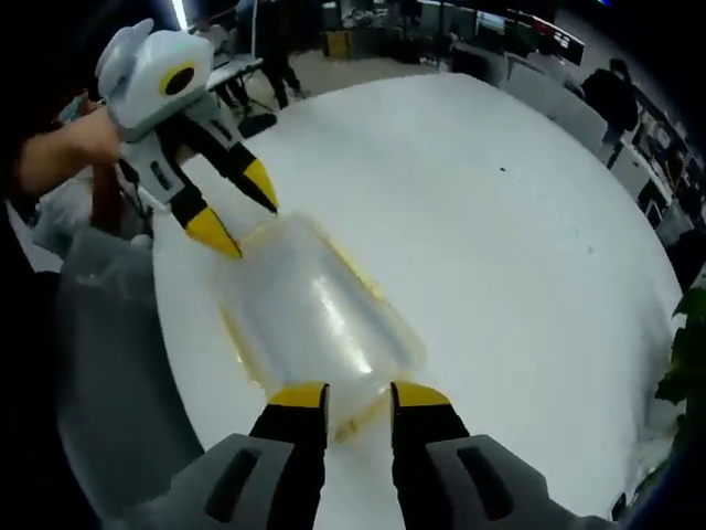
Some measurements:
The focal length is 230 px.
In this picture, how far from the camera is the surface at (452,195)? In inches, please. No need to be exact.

12

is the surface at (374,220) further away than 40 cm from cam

No

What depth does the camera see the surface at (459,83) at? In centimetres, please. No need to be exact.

57

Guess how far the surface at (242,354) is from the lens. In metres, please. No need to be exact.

0.22

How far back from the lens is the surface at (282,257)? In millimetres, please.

268

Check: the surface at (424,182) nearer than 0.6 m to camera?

Yes

